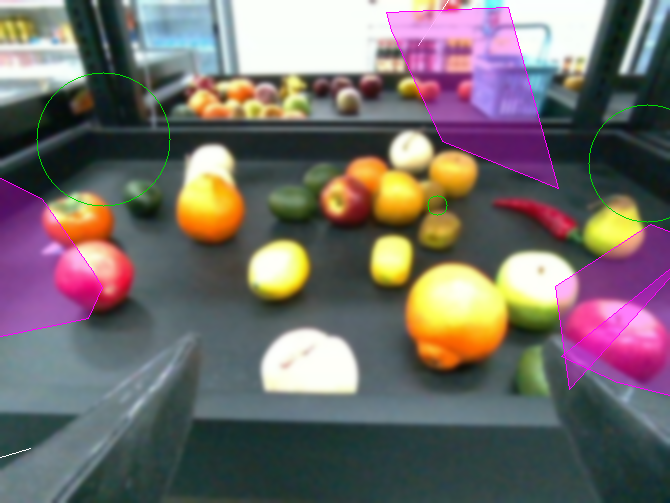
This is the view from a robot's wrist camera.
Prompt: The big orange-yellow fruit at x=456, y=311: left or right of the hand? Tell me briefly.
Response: Right, that's it.

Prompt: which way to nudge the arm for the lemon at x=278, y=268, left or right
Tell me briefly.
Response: The answer is left.

